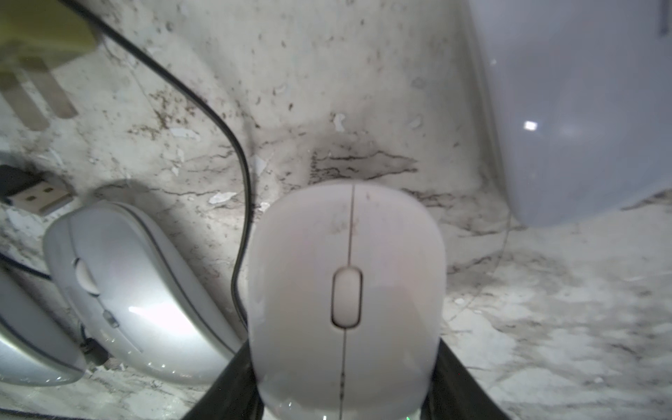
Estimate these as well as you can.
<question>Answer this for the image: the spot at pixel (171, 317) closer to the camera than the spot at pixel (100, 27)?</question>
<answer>No</answer>
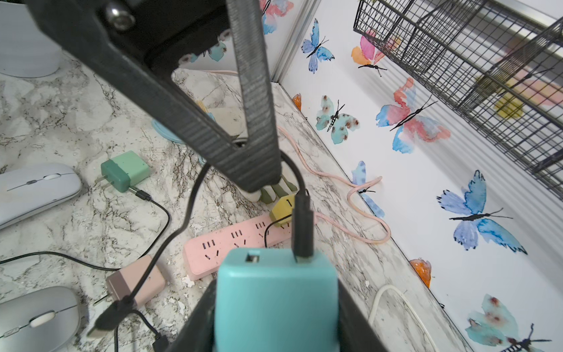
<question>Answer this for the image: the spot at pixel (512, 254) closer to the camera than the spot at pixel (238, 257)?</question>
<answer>No</answer>
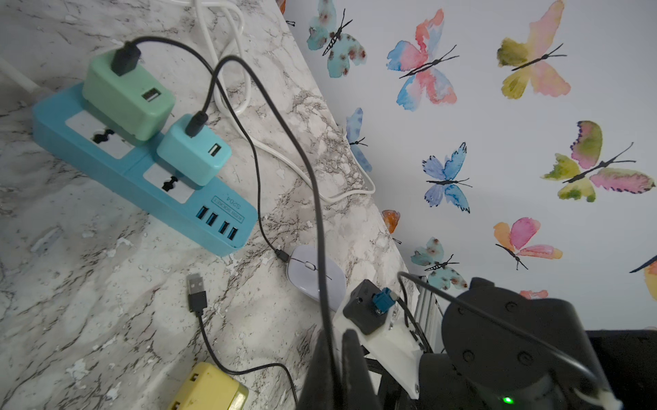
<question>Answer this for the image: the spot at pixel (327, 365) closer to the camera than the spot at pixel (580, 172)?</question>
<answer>Yes</answer>
